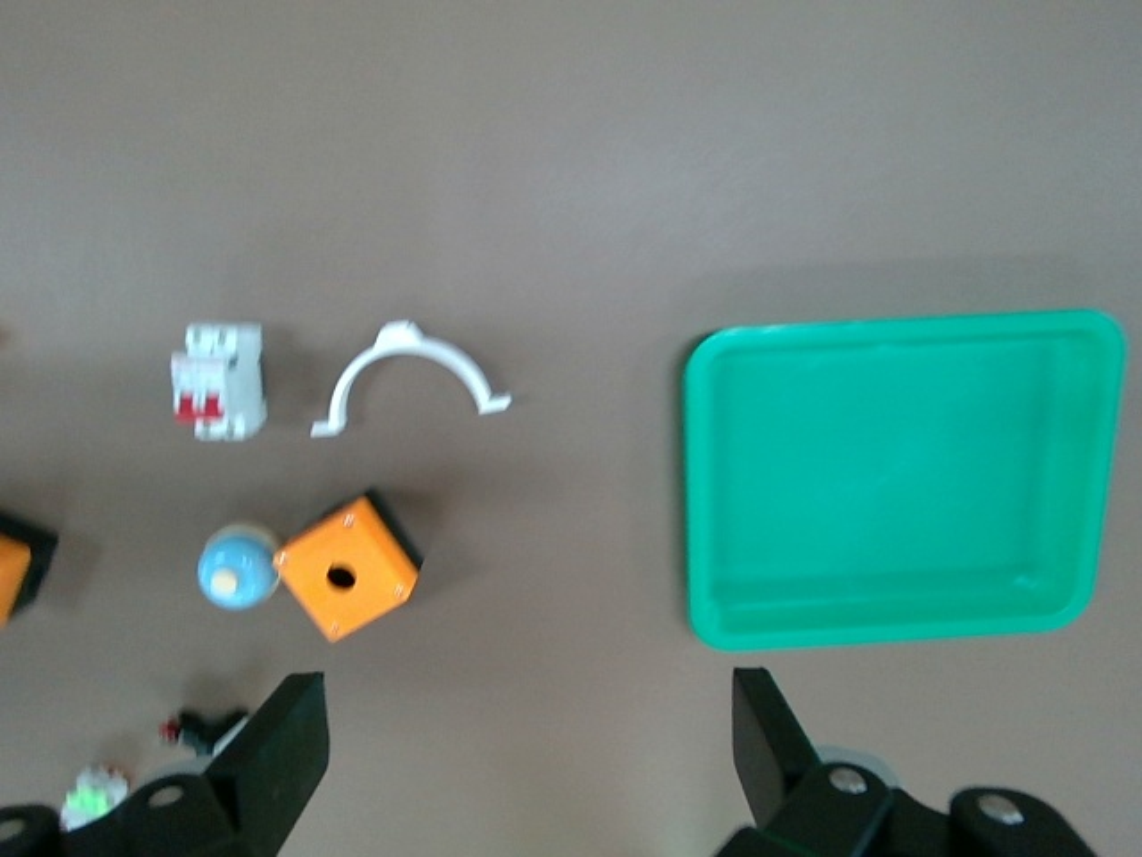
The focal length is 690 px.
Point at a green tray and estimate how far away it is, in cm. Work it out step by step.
Location: (898, 481)
Endpoints: (685, 491), (1109, 470)
Size in pixels = sqrt((1109 - 685)^2 + (491 - 470)^2) = 425 px
Physical size: about 33.3 cm
Depth = focal length * physical size / size in pixels = 690 * 33.3 / 425 = 54.1 cm
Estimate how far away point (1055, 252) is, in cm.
52.1
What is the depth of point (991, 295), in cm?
52.7
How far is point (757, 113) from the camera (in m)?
0.493
